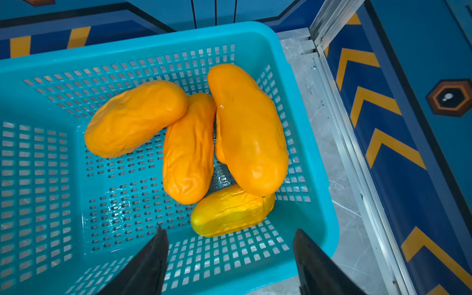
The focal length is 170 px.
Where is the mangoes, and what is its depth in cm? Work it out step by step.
Pixel: (189, 148)
Endpoints: (186, 204), (191, 95)
Apparent size = sqrt((191 - 186)**2 + (204 - 95)**2) = 109 px
Actual size ~ 14.2 cm
Depth = focal length * actual size / apparent size = 170 * 14.2 / 109 = 22.1 cm
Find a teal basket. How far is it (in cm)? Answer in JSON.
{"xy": [46, 143], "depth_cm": 22.0}
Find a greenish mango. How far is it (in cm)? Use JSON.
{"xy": [232, 212], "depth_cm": 20.7}
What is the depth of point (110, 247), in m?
0.233
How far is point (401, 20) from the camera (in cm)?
24.1
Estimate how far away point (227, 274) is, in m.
0.154
